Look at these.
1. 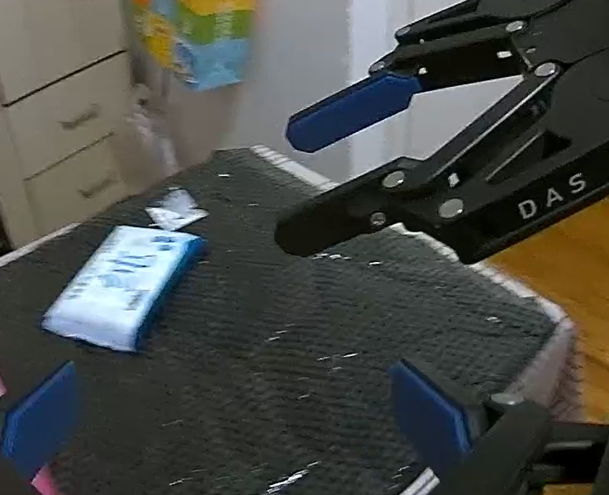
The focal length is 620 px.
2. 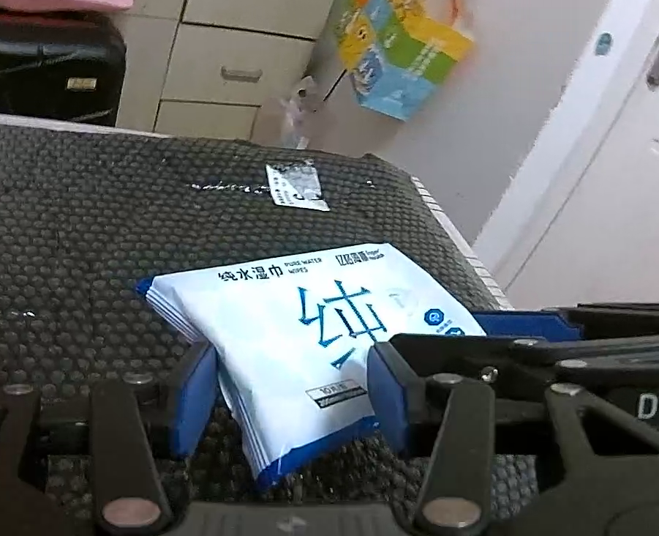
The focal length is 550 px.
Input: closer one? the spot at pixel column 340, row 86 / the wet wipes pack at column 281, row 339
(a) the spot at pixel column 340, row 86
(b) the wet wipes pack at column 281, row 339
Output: b
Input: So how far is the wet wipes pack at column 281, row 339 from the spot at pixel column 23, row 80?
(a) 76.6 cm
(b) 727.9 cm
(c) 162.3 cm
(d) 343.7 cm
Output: a
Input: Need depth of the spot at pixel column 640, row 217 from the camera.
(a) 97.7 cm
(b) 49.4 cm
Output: a
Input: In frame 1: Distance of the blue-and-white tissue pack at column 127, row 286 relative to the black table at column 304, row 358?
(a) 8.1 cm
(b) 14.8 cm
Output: b
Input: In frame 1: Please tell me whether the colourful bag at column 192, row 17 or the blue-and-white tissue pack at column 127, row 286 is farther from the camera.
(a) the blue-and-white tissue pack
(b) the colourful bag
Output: b
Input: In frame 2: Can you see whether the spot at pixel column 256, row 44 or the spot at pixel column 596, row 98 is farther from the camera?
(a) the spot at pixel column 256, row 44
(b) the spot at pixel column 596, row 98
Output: a
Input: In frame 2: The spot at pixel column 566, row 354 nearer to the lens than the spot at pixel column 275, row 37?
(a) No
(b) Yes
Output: b
